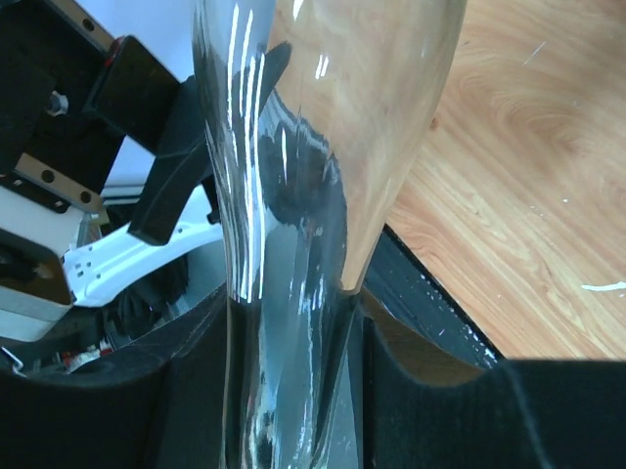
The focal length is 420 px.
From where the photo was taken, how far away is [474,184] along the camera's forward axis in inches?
15.50

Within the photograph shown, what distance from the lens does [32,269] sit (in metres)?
0.175

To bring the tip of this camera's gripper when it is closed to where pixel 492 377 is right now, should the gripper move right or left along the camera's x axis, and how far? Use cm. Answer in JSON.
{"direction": "right", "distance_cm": 2.1}

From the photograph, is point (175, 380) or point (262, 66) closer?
point (175, 380)

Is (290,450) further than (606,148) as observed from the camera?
No

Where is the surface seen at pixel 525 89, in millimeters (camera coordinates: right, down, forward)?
(179, -122, 351)

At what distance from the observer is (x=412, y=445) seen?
2.24 inches

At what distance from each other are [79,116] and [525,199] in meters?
0.339

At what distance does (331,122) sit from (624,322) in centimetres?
33.6

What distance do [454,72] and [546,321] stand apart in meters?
0.240

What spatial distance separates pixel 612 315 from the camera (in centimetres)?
32.5

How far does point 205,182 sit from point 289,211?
0.364 meters

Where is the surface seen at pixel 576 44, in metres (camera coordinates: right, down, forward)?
(0.203, -0.147, 0.321)

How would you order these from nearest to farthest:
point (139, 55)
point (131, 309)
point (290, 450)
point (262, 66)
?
point (262, 66) < point (290, 450) < point (139, 55) < point (131, 309)

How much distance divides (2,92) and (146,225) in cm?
8.1

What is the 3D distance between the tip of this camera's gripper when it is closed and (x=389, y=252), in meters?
0.339

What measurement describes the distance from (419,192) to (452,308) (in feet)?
0.402

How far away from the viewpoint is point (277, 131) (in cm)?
9.7

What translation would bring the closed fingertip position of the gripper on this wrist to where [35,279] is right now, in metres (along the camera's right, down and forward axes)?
(-0.108, 0.000, 0.023)

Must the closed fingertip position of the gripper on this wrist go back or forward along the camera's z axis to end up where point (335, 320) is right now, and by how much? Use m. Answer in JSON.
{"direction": "back", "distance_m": 0.035}

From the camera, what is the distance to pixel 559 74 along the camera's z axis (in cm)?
33.2

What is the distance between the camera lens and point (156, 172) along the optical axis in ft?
0.724

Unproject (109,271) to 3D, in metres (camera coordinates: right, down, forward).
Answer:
(-0.221, 0.040, 0.452)

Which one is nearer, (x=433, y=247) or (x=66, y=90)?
(x=66, y=90)

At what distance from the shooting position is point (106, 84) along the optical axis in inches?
8.09

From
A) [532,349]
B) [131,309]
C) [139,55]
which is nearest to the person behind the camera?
[139,55]

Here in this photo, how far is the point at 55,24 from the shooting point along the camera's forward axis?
0.194 meters
